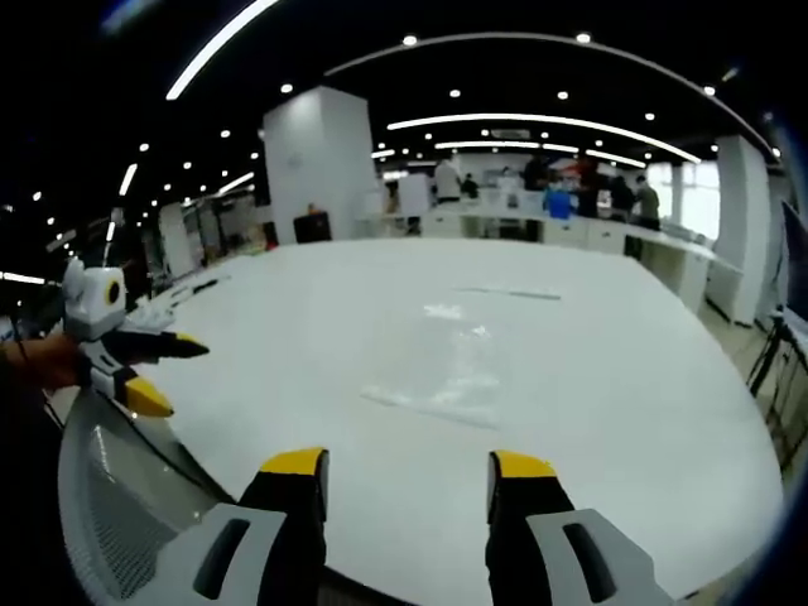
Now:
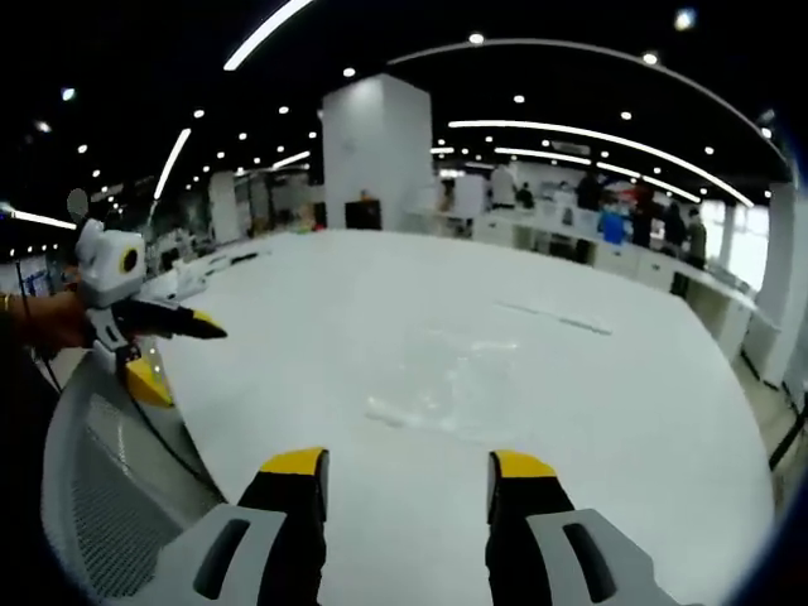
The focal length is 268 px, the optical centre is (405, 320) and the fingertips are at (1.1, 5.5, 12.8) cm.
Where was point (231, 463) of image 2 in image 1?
[232, 466]
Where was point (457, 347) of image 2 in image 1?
[431, 334]
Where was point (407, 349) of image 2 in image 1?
[379, 344]
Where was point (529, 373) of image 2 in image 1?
[501, 349]
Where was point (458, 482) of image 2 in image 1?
[453, 463]
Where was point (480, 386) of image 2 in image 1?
[458, 367]
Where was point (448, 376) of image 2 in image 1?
[426, 362]
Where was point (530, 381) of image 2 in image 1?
[504, 357]
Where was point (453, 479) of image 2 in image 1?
[448, 459]
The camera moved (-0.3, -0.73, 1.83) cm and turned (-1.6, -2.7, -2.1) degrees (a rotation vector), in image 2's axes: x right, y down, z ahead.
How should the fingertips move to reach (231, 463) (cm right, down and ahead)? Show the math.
Match in image 1: (232, 466)
Lens distortion: too large to triangulate
Depth by eye ~ 21.0 cm
Right of the camera ~ -18.5 cm
Down from the camera ~ 15.3 cm
Offset = (right, down, depth) - fingertips = (-18.5, 15.3, 21.0) - (1.1, 5.5, 12.8) = (-19.6, 9.8, 8.2) cm
Would closing now pinch that exact spot? no
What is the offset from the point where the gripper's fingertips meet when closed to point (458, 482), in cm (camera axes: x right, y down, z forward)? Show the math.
Match in image 1: (453, 463)
Lens distortion: too large to triangulate
Depth by eye ~ 19.8 cm
Right of the camera ~ 4.7 cm
Down from the camera ~ 14.1 cm
Offset = (right, down, depth) - fingertips = (4.7, 14.1, 19.8) - (1.1, 5.5, 12.8) = (3.6, 8.6, 7.0) cm
Would closing now pinch that exact spot? no
